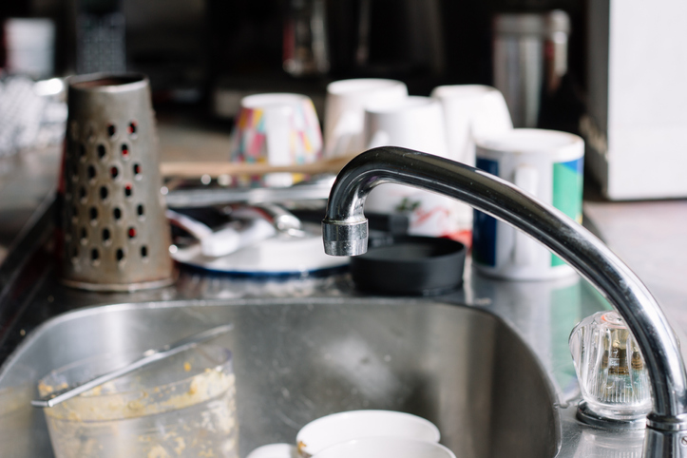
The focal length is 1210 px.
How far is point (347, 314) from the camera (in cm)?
89.7
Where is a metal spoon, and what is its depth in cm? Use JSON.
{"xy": [134, 366], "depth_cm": 81.3}
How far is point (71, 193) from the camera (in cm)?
89.6
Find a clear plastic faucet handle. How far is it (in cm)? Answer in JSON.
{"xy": [610, 368], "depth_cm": 71.2}
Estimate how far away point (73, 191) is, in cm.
89.4
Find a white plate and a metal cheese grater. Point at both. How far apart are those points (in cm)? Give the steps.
White plate: at (269, 257), depth ≈ 95.0 cm
Metal cheese grater: at (112, 188), depth ≈ 88.5 cm
Difference across the image ≈ 12.2 cm
Depth difference = 95.0 − 88.5 = 6.5 cm
Total distance = √(difference across the image² + depth difference²) = √(12.2² + 6.5²) = 13.8 cm
